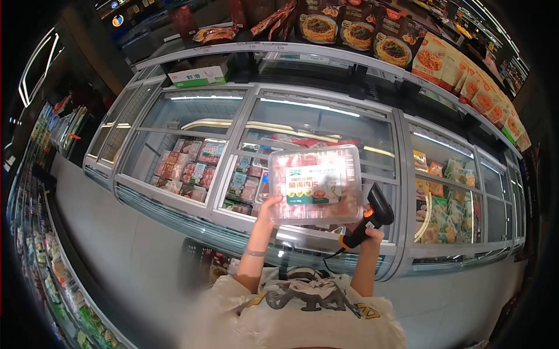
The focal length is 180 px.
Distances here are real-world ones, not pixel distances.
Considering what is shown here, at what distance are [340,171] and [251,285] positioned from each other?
35.7cm

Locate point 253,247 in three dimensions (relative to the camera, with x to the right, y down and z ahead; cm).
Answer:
(-6.5, 18.3, 42.4)

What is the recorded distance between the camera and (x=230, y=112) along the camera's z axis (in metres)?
1.026

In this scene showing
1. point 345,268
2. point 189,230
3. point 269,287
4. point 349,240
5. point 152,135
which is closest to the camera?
point 269,287

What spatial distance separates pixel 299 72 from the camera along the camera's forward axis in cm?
83.9

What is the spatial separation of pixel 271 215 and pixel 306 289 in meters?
0.201

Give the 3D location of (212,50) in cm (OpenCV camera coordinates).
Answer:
(-29.4, -55.0, 61.0)

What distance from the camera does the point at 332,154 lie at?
1.276 ft

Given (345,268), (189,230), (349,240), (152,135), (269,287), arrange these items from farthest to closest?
(152,135) → (189,230) → (345,268) → (349,240) → (269,287)

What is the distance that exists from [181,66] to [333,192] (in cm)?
109.5

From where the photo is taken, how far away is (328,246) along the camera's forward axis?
0.787m

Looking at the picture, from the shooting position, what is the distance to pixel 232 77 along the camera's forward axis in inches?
33.48

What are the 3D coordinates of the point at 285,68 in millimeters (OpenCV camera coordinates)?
(32, -586, 860)

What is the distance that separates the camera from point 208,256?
3.809ft

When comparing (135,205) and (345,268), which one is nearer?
(345,268)

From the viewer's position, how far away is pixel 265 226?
43.6cm

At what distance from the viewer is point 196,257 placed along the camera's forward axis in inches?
40.90

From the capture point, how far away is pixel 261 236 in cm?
43.3

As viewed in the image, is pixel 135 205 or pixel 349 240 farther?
pixel 135 205

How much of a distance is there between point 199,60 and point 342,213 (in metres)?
1.155

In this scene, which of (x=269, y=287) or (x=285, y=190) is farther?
(x=285, y=190)

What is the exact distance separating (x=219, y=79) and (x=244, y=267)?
89.6cm

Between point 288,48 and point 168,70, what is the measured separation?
81.5 centimetres
